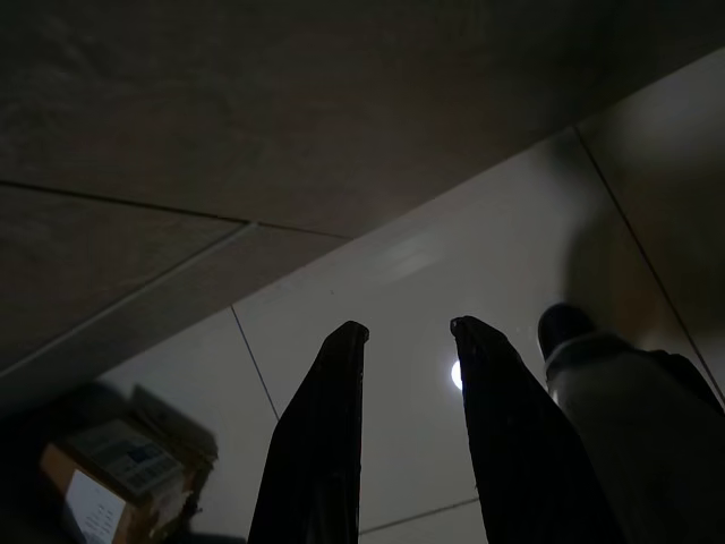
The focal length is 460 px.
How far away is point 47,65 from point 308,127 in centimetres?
13.4

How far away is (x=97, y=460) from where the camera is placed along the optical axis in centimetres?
68.1

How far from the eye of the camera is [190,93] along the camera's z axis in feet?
0.620

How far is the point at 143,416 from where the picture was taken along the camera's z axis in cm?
82.5

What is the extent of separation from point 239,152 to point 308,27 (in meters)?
0.091

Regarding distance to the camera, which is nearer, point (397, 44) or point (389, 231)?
point (397, 44)

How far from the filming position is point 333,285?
0.715 meters

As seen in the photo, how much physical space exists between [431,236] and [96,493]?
1.984ft

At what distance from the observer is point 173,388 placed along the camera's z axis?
82.3 cm

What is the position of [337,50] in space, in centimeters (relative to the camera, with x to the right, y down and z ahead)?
(-1.4, -9.9, 20.3)

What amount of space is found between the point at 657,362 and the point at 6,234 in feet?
1.144

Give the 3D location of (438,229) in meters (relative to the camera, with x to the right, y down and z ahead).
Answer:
(0.102, -0.061, 0.659)

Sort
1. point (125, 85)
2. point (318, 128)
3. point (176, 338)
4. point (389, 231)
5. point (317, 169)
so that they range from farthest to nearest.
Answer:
1. point (176, 338)
2. point (389, 231)
3. point (317, 169)
4. point (318, 128)
5. point (125, 85)

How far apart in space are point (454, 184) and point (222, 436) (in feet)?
1.913

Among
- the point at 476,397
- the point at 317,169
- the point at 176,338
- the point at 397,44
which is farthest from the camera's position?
the point at 176,338

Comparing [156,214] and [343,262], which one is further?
[343,262]

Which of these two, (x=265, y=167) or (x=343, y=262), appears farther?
(x=343, y=262)

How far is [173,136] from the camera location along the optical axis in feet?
0.695

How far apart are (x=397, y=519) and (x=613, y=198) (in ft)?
1.822

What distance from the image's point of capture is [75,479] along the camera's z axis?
66.4 cm

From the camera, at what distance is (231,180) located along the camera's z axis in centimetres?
28.1

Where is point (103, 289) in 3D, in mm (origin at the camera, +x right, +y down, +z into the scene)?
(-215, 14, 371)

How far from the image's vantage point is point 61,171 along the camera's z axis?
20.2 centimetres
